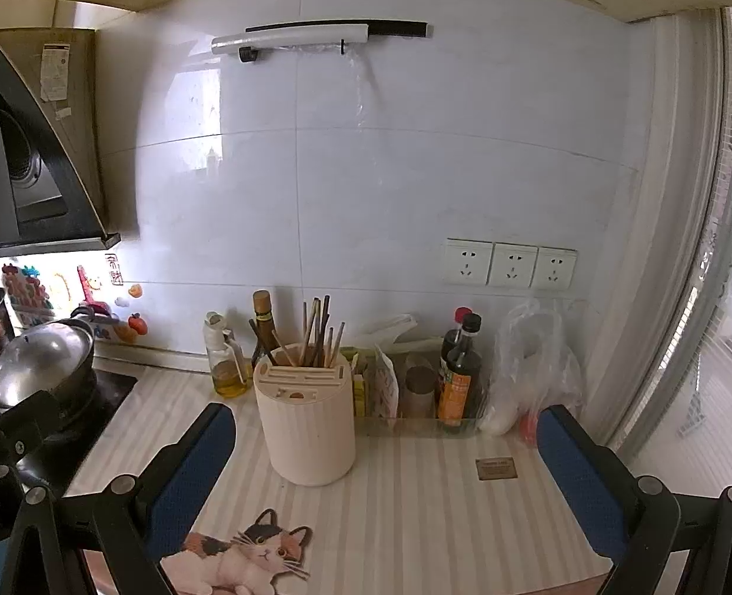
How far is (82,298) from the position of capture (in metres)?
0.75

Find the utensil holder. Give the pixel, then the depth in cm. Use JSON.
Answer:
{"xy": [305, 421], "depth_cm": 48.0}

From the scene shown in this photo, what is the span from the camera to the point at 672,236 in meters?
0.44

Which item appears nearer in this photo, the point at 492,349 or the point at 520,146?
the point at 520,146

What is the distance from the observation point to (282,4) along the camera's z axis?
0.44 m

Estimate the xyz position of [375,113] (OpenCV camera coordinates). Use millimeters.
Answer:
(12, -294, 533)

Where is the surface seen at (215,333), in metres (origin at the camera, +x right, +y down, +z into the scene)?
(-0.293, 0.069, 0.666)

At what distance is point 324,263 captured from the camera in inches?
26.14

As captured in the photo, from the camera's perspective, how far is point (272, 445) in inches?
21.03

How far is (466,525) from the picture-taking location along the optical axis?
485 mm

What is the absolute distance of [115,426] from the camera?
61.5 centimetres

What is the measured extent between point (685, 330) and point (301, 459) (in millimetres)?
664

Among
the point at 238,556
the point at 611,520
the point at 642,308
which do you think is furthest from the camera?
the point at 642,308

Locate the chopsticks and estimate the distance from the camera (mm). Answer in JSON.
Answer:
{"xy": [317, 333], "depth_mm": 563}

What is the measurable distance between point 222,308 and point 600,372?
0.78m

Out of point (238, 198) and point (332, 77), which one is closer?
point (332, 77)

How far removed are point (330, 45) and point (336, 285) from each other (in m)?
0.43

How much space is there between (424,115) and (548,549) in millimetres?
726

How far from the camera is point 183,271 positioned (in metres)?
0.69
